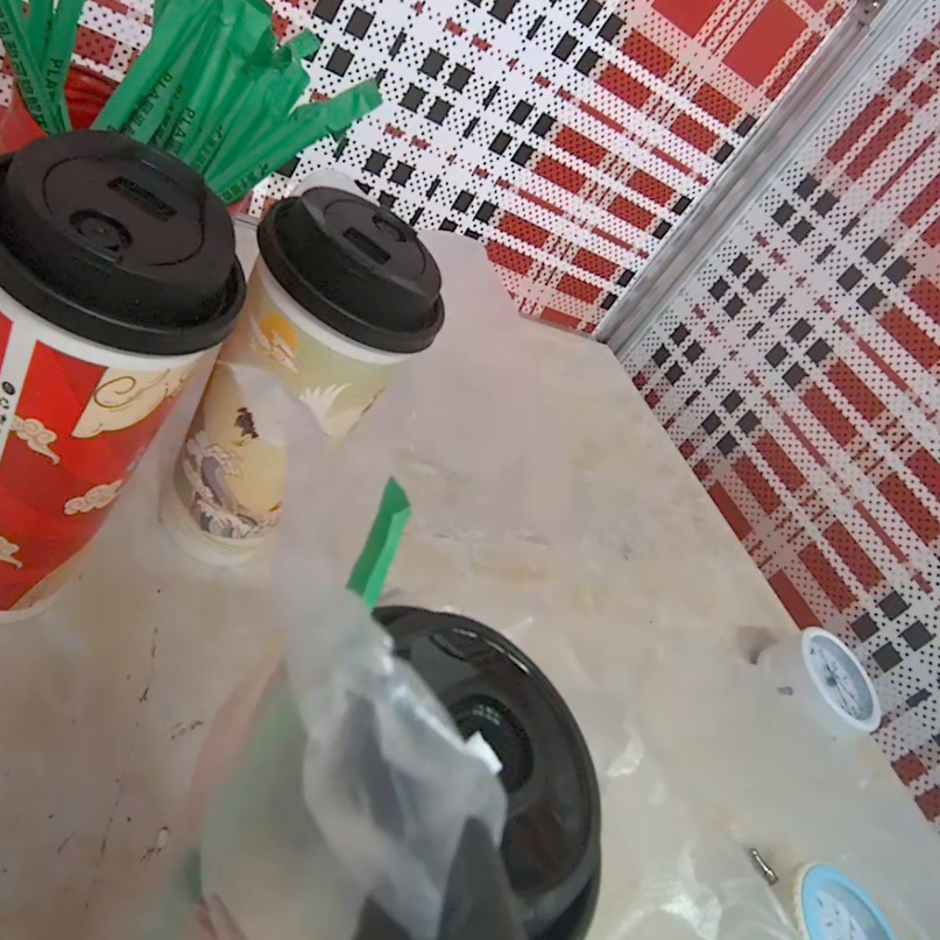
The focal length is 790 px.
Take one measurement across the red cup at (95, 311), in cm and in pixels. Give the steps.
Physical size ≈ 16.7 cm
Edge pixels: (61, 578), (118, 134)
Apparent size = √((118 − 61)² + (578 − 134)²) = 448 px
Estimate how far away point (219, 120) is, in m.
0.377
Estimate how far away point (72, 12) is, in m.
0.312
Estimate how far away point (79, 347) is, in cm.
23.8
